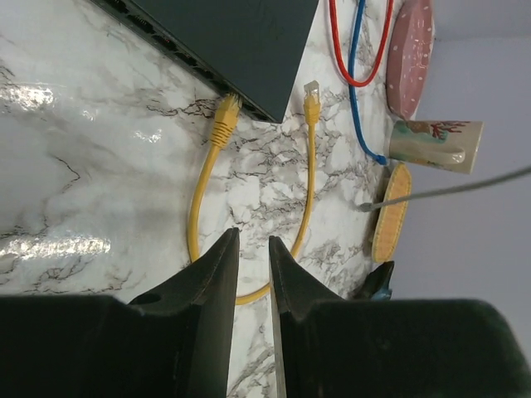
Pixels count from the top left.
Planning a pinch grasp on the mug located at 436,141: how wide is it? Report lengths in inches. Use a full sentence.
The width across the mug located at 436,141 works out to 3.1 in.

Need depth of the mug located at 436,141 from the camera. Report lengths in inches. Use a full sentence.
In camera coordinates, the mug located at 436,141 has a depth of 21.4 in.

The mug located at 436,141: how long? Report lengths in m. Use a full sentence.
The longest measurement of the mug located at 436,141 is around 0.138 m.

